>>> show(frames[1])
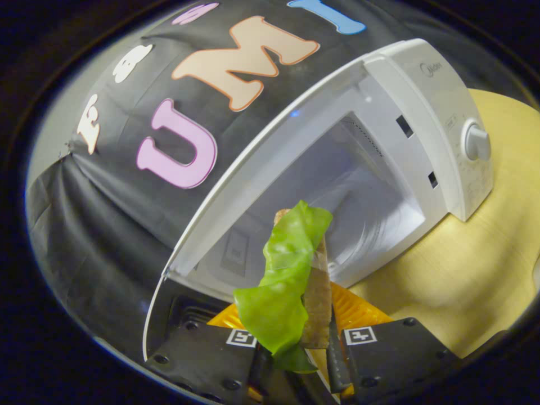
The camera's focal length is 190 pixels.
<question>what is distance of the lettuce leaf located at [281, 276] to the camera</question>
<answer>8.2 cm.</answer>
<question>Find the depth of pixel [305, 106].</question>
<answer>11.1 cm.</answer>
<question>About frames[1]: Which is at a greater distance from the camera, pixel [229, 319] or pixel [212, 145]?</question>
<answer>Pixel [212, 145].</answer>
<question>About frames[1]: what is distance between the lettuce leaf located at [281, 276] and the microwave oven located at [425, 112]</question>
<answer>16.3 cm.</answer>
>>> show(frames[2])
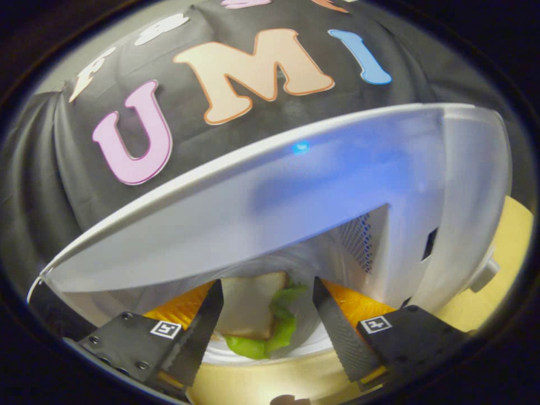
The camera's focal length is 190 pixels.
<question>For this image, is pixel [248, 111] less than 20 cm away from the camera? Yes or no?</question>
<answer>No.</answer>
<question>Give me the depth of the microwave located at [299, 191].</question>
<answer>5.5 cm.</answer>
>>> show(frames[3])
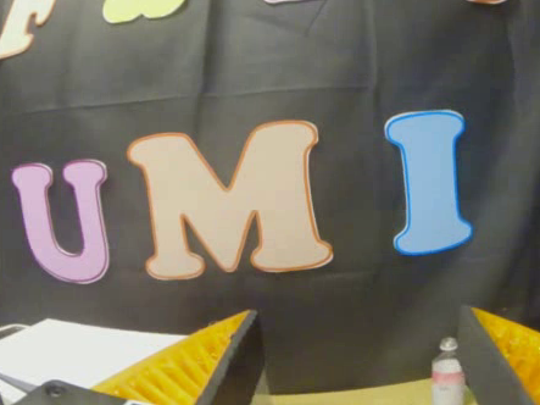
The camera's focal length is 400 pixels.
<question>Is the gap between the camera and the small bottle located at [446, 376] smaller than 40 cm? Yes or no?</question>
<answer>No.</answer>
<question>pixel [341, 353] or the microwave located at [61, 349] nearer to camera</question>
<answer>The microwave located at [61, 349].</answer>
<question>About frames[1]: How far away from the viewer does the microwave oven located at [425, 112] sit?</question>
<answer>8.1 cm.</answer>
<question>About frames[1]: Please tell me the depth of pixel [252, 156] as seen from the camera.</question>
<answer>13.3 cm.</answer>
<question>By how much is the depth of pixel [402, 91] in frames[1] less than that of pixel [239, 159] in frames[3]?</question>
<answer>65.5 cm.</answer>
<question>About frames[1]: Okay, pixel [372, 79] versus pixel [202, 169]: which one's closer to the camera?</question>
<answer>Pixel [372, 79].</answer>
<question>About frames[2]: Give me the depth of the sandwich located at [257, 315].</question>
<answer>18.3 cm.</answer>
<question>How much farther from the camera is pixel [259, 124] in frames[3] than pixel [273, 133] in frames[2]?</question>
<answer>31.6 cm.</answer>
